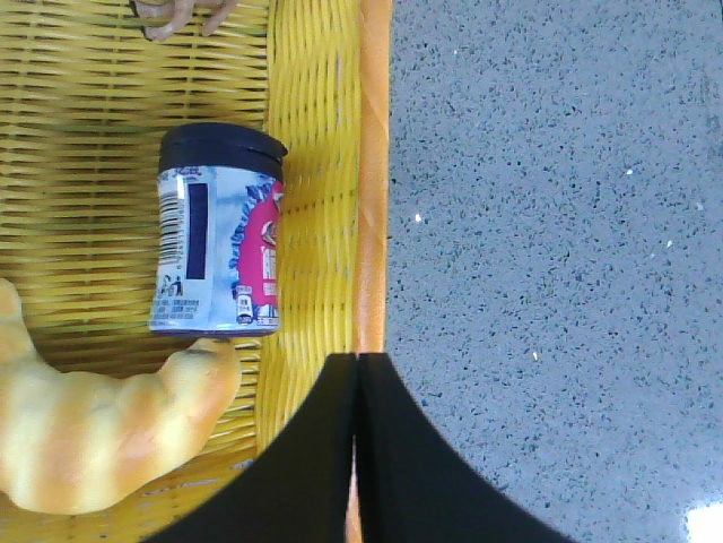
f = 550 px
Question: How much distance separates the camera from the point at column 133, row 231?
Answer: About 24.1cm

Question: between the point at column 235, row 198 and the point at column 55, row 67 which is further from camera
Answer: The point at column 55, row 67

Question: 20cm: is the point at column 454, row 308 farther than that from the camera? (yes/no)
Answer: Yes

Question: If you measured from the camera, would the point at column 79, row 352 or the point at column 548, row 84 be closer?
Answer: The point at column 79, row 352

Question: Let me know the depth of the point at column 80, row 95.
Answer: About 24.1cm

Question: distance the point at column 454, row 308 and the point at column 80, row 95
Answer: About 19.6cm

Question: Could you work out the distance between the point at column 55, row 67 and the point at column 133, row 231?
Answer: About 7.7cm

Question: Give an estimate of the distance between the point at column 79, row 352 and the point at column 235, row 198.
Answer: About 9.3cm

